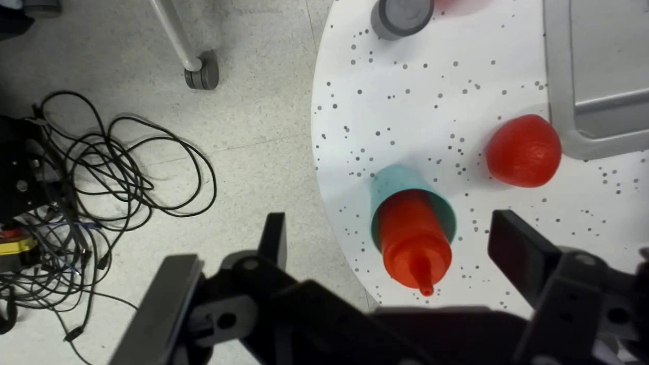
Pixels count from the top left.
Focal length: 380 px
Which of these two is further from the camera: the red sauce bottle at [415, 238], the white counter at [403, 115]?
the white counter
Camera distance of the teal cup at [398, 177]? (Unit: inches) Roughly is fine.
roughly 9 inches
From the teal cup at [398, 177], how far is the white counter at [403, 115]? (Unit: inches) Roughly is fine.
roughly 2 inches
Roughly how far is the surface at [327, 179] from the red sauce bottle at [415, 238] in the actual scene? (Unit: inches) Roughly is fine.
roughly 4 inches
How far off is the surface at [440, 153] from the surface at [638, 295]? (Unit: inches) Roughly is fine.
roughly 6 inches
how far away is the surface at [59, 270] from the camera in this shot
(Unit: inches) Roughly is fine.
roughly 37 inches
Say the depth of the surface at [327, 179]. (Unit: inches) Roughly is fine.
roughly 11 inches
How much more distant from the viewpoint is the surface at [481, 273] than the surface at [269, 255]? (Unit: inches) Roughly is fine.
roughly 6 inches
